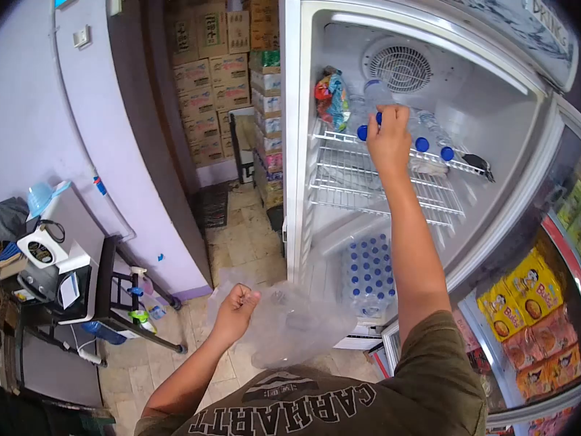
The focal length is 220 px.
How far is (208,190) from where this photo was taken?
235.1 centimetres

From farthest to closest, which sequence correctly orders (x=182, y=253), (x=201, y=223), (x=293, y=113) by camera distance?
1. (x=201, y=223)
2. (x=182, y=253)
3. (x=293, y=113)

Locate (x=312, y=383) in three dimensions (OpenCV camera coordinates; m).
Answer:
(0.036, 0.261, 0.282)

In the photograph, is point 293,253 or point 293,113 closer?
point 293,113

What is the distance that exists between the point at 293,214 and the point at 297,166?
0.135 metres

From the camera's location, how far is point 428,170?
2.027 ft

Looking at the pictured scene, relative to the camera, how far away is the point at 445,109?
473 mm

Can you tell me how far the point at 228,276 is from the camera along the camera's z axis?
1.766 ft

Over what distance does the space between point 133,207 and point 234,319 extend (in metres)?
0.752

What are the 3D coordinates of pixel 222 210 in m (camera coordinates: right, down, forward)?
(-0.653, -0.074, 2.097)

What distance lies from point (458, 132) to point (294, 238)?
1.903 ft

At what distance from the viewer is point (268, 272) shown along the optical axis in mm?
1586

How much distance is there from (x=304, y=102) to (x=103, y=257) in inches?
41.44

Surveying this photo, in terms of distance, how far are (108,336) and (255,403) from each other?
1.591m

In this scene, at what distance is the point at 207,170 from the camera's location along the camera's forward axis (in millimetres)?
2248

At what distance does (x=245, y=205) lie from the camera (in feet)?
6.926

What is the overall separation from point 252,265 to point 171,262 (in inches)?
26.77

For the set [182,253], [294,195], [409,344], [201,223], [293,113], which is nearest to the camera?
[409,344]

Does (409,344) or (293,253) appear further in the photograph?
(293,253)

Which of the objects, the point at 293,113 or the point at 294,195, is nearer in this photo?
the point at 293,113

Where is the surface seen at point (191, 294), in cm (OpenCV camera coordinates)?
(-68.7, 52.8, 137.9)

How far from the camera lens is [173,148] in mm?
1624

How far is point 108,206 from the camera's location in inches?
27.72
